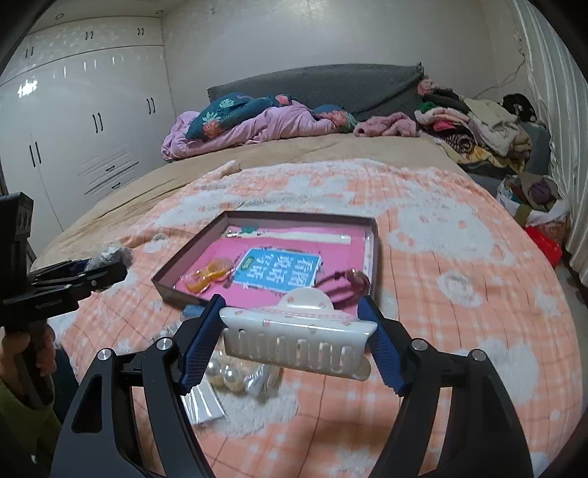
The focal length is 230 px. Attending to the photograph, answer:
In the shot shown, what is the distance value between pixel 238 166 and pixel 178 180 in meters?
0.33

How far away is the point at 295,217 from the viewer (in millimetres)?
419

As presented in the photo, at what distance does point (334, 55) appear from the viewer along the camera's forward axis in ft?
5.15

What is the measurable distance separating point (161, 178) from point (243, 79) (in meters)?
1.60

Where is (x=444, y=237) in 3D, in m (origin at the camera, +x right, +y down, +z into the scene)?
(0.279, -0.007, 0.344)

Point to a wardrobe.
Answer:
(92, 129)

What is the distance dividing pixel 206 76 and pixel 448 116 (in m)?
2.52

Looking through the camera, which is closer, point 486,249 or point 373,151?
point 486,249

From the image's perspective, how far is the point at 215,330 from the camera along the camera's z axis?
94 millimetres

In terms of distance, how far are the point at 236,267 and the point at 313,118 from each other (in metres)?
1.41

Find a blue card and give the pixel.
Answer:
[279,270]

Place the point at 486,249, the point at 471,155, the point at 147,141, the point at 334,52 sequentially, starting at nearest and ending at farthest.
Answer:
the point at 486,249 → the point at 471,155 → the point at 334,52 → the point at 147,141

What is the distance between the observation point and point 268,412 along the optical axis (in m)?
0.17

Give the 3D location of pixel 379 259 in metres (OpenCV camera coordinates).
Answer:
(0.133, 0.027, 0.325)

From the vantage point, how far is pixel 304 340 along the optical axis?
87 mm

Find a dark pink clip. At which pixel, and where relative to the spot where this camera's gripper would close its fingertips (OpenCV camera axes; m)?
(346, 285), offset (0.071, 0.023, 0.166)

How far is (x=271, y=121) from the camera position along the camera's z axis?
137.7cm

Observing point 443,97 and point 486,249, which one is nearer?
point 486,249

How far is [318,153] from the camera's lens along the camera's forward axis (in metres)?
0.96

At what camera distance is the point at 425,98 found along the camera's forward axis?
129.4 cm
